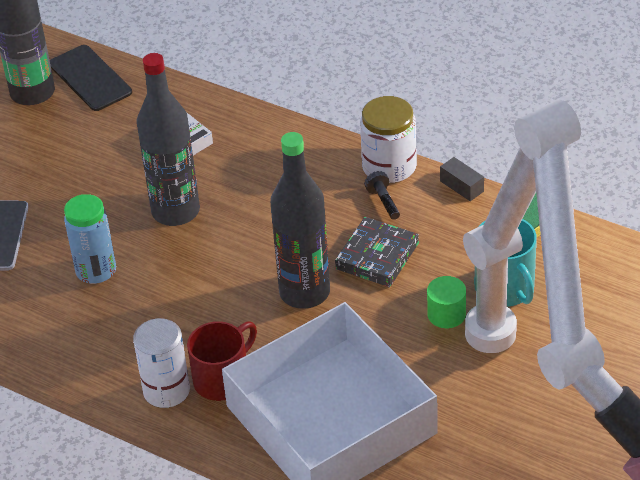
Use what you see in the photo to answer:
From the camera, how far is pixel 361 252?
273.2cm

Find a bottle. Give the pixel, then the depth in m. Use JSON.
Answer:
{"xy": [299, 230], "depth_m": 2.572}

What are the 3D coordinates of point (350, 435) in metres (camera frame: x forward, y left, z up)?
(2.515, -0.042, -0.268)

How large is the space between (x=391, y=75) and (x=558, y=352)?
2115mm

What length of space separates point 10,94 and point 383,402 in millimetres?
909

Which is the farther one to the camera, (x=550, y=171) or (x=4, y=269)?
(x=4, y=269)

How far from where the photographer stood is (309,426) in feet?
8.300

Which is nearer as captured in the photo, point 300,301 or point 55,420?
point 300,301

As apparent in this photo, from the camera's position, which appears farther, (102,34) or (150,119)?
(102,34)

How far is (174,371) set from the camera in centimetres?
251.9

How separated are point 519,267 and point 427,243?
0.671 ft

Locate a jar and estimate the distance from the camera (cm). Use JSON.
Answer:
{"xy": [388, 138], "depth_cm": 279.3}

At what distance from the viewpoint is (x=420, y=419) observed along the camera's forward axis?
246.7 centimetres

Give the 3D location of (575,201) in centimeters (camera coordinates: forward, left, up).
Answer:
(392.5, -54.7, 8.2)

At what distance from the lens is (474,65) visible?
13.960ft

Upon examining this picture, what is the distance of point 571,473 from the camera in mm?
2455

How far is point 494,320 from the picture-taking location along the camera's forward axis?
257.8 centimetres

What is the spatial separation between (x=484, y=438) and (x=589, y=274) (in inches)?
13.63

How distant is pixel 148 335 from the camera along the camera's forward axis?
98.54 inches
